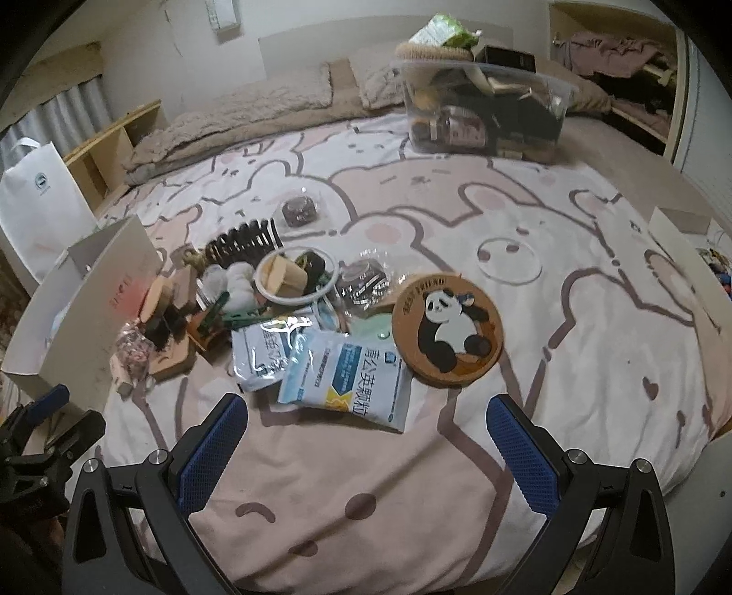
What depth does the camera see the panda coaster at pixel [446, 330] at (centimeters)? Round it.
22
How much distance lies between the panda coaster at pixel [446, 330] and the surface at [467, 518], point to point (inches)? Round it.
6
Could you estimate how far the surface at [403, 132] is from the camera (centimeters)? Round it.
59
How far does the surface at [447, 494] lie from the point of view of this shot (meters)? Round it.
0.16
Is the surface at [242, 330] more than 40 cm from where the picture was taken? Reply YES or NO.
NO
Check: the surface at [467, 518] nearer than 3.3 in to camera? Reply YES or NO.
NO
